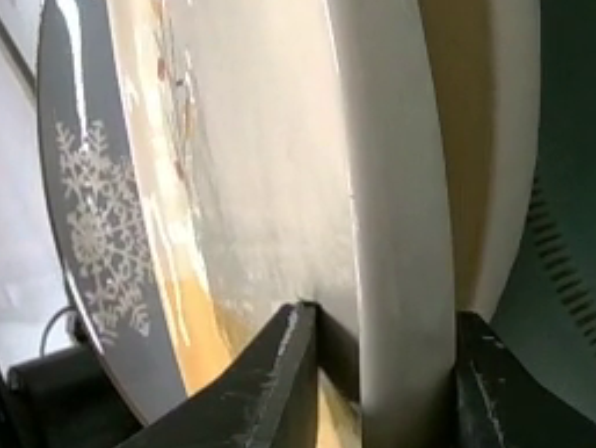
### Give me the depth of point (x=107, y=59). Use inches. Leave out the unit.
13.3

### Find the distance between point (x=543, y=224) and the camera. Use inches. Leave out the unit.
7.7

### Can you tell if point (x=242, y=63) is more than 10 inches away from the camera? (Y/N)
N

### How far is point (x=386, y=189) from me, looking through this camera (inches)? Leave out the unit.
4.1

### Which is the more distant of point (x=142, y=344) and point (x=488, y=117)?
point (x=142, y=344)

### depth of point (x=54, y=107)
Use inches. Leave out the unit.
14.9

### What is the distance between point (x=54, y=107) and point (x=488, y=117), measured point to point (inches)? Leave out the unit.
11.3

